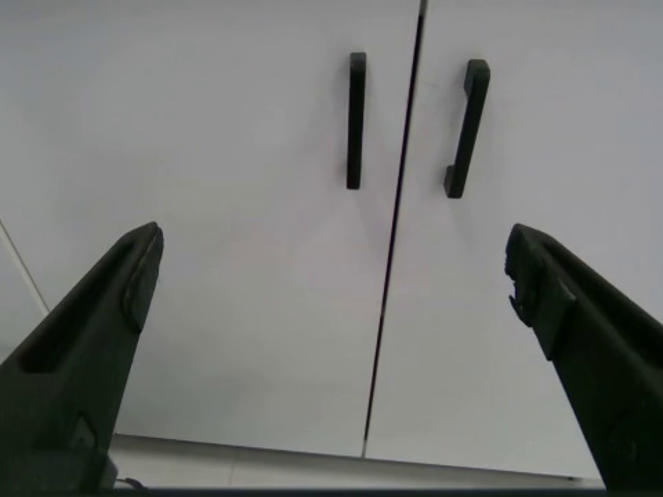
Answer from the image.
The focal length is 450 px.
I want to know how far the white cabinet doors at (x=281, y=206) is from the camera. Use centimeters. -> about 42.8 cm
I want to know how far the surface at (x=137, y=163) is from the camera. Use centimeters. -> about 39.8 cm
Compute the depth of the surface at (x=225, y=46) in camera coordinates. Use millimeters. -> about 334 mm
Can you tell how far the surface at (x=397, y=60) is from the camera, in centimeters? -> about 34.2 cm
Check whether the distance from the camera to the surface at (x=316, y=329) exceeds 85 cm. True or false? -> false
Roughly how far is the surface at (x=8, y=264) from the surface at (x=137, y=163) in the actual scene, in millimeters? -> about 223 mm
